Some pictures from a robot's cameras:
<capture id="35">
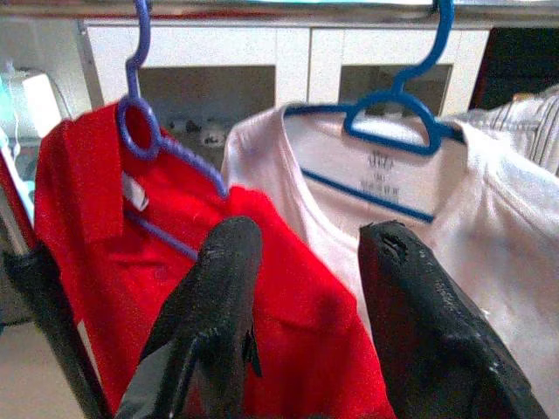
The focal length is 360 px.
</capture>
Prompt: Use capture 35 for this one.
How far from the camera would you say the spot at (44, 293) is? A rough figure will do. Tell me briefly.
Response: About 278 mm.

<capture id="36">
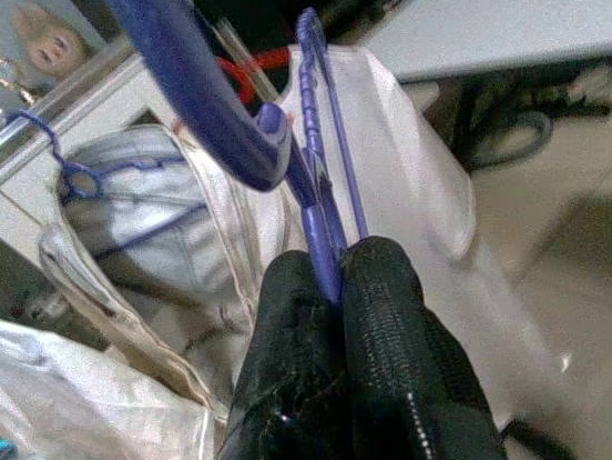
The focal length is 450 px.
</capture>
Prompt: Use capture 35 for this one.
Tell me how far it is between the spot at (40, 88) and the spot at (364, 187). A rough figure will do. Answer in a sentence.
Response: They're about 1083 mm apart.

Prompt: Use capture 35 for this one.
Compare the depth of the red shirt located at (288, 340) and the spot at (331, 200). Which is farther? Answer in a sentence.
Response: It's the spot at (331, 200).

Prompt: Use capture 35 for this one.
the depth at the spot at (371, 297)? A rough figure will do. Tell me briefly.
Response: 89 mm, roughly.

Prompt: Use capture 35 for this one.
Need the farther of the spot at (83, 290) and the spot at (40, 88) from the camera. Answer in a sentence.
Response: I think the spot at (40, 88).

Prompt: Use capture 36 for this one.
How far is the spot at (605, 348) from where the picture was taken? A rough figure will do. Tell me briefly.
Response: Depth: 876 mm.

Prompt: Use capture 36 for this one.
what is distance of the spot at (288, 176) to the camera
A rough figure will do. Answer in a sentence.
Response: The camera is 82 mm from the spot at (288, 176).

